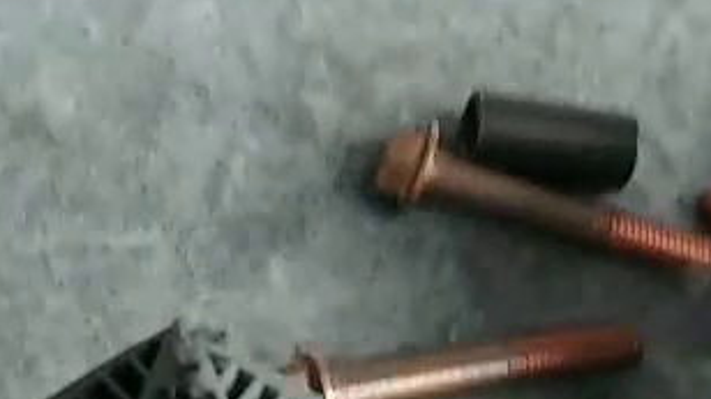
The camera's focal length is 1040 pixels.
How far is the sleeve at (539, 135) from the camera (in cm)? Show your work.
True span ≈ 1.7 cm
Endpoints: (532, 181), (546, 102)
Apparent span = sqrt((546 - 532)^2 + (181 - 102)^2) = 80 px
Depth = focal length * true span / apparent span = 1040 * 1.7 / 80 = 22.1 cm
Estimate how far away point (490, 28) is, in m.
0.244
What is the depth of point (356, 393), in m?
0.179
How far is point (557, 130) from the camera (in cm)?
21.0
